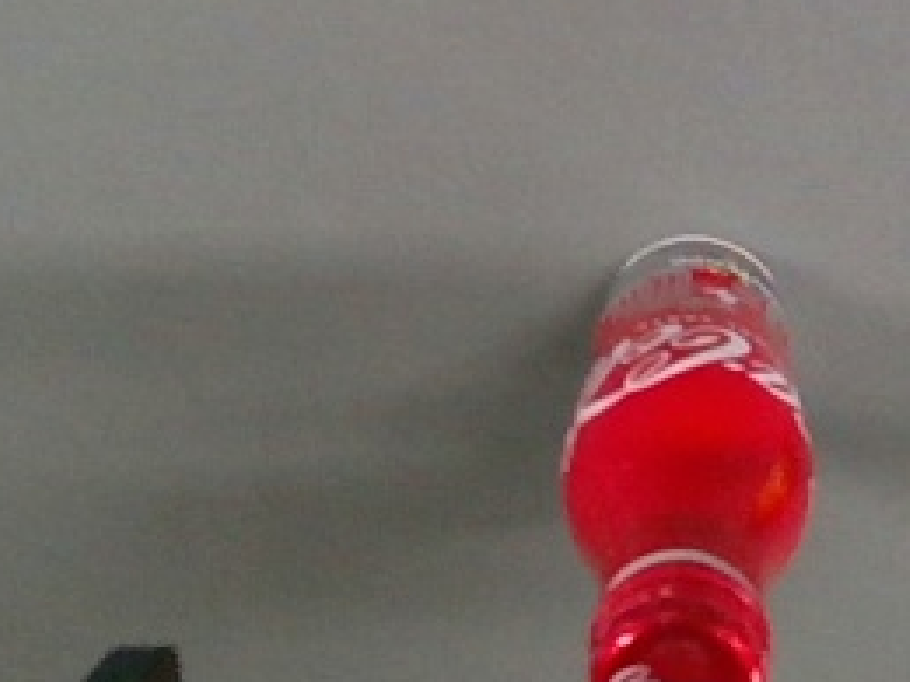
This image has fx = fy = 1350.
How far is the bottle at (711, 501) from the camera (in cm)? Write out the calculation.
Physical span: about 4.2 cm
Endpoints: (568, 501), (806, 501)
Span in pixels = 806 - 568 = 238 px
Distance = focal length * physical span / span in pixels = 1350 * 4.2 / 238 = 23.8 cm
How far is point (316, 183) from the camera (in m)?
0.37
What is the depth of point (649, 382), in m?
0.25
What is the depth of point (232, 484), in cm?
38.9
